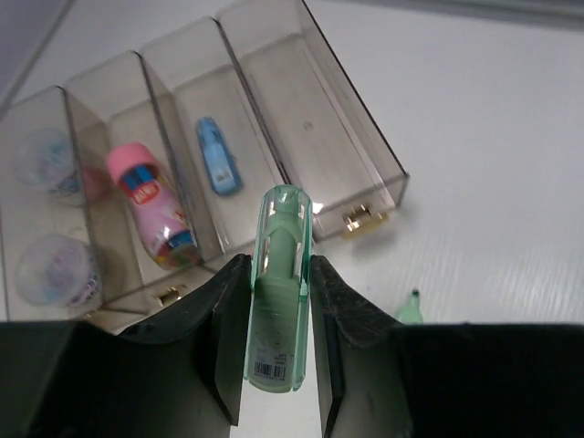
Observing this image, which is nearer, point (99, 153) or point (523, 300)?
point (523, 300)

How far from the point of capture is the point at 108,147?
36.8 cm

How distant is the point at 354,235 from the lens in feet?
0.90

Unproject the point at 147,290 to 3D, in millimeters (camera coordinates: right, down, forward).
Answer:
(-107, 48, 258)

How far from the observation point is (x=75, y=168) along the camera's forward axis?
316mm

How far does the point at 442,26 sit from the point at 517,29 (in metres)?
0.07

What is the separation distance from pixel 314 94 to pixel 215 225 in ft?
0.53

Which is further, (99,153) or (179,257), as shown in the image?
(99,153)

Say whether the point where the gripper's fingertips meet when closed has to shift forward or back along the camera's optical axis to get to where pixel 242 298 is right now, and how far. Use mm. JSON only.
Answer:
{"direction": "back", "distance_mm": 54}

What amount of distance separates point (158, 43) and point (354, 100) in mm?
193

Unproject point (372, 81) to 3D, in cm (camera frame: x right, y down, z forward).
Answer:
(7.6, -13.9, 34.8)

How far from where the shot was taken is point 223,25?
0.33 metres

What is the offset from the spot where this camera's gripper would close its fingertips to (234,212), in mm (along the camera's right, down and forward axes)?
(-49, -27, 179)

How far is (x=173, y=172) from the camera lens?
28.5 centimetres

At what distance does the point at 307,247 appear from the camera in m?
0.14

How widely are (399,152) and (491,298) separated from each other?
14.3 cm

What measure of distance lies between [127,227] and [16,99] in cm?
24.9

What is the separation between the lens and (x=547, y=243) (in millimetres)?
277

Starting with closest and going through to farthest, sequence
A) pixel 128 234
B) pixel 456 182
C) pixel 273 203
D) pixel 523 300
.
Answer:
pixel 273 203 → pixel 523 300 → pixel 456 182 → pixel 128 234

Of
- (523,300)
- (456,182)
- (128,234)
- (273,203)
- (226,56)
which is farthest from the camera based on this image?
(226,56)

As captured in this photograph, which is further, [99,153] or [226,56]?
[226,56]

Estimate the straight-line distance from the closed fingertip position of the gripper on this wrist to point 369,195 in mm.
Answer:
123

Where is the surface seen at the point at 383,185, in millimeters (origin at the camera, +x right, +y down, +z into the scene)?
(62, -27, 248)

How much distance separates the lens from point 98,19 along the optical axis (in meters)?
0.44

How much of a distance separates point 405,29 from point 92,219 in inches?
13.67

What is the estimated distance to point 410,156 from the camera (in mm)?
318

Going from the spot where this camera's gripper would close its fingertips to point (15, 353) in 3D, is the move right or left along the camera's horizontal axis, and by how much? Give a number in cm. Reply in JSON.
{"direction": "left", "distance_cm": 2.0}
